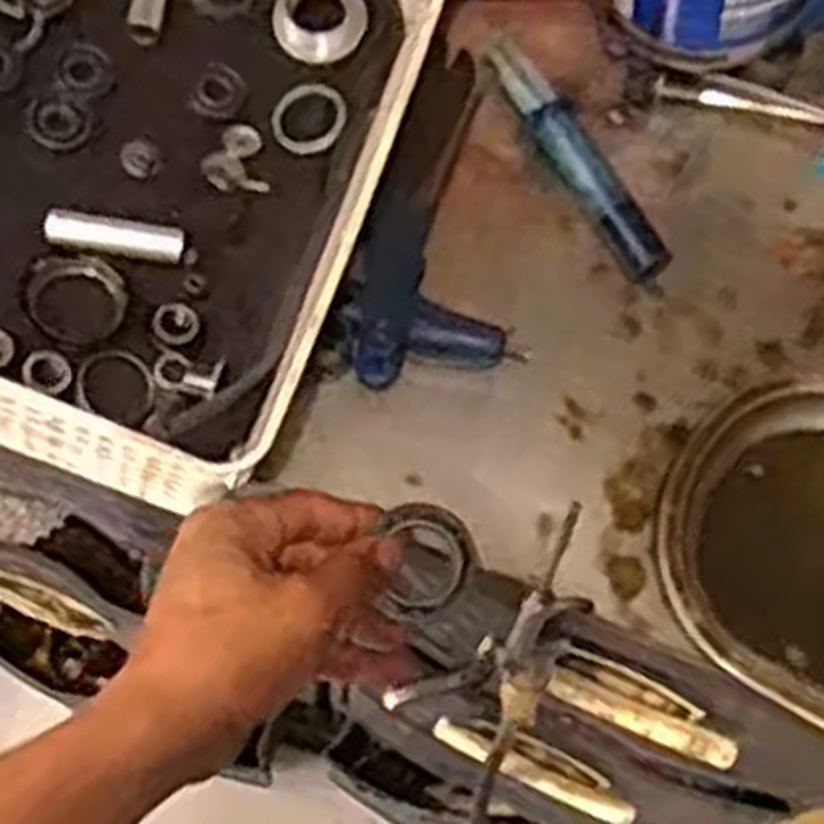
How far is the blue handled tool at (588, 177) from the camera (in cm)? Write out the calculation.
Edge pixels: (494, 38), (656, 283)
True size parallel to the image plane ≈ 14.0 cm
Size in pixels = √((656 − 494)² + (283 − 38)²) = 294 px
Focal length ≈ 1360 px
Distance from the camera = focal length × true size ÷ size in pixels = 1360 × 14.0 ÷ 294 = 64.8 cm
